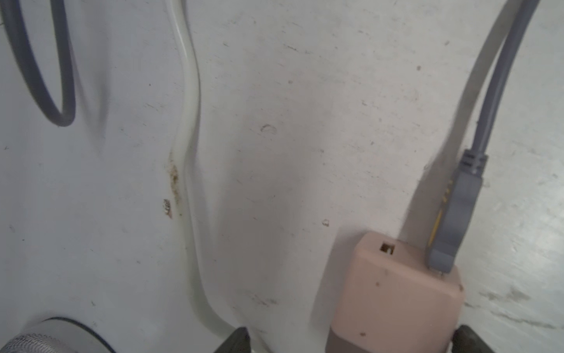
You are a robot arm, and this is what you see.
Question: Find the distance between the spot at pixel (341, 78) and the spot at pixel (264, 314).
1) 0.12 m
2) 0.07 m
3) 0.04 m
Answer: 1)

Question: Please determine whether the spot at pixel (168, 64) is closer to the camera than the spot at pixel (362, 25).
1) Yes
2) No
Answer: 2)

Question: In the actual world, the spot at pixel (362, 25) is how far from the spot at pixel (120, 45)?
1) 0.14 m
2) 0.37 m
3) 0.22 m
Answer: 1)

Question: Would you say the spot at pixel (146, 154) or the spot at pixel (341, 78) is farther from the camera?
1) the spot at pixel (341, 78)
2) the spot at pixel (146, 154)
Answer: 2)

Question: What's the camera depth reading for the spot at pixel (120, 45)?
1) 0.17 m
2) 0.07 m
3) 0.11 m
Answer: 1)

